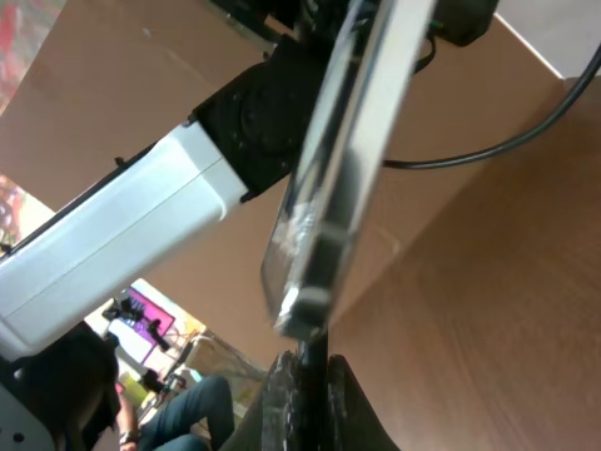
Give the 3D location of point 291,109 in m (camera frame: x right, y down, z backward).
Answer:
(-0.005, -0.061, -0.215)

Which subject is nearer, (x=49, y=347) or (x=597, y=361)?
(x=49, y=347)

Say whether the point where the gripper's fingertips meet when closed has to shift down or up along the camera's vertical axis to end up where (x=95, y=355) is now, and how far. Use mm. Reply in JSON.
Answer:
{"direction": "down", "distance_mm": 63}

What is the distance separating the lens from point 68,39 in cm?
73.6

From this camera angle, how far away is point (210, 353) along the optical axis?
6.976ft

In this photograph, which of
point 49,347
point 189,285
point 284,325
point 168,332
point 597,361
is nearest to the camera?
point 284,325

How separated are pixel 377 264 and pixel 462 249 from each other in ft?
0.726

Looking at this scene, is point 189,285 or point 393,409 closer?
point 393,409

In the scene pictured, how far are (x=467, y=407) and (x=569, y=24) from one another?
0.533 meters

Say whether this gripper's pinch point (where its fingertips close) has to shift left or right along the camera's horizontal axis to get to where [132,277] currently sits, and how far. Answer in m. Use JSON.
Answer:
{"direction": "left", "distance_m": 0.104}

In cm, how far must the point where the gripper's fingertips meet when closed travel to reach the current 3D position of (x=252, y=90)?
16.1

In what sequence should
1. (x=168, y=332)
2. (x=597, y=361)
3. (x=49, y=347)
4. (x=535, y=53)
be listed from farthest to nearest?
(x=168, y=332) > (x=535, y=53) > (x=597, y=361) > (x=49, y=347)

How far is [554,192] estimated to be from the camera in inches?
19.91

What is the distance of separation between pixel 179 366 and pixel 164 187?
198.2cm

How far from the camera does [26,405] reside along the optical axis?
24.3cm

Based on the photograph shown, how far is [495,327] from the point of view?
44.2 cm

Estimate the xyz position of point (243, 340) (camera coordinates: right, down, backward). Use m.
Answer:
(-0.120, 0.244, -0.871)

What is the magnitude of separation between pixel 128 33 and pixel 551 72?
754 millimetres

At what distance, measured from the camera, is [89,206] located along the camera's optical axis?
235 millimetres

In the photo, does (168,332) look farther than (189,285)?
Yes

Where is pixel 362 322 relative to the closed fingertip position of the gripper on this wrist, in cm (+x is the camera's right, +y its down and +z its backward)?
(11.0, 14.3, -64.4)

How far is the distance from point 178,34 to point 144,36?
0.061 meters

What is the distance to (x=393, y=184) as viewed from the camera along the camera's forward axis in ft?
2.487

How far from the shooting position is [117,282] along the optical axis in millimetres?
245

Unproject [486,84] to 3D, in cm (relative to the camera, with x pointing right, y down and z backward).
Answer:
(33.5, -25.3, -71.1)

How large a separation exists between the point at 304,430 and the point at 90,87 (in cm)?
82.7

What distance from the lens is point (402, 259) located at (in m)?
0.763
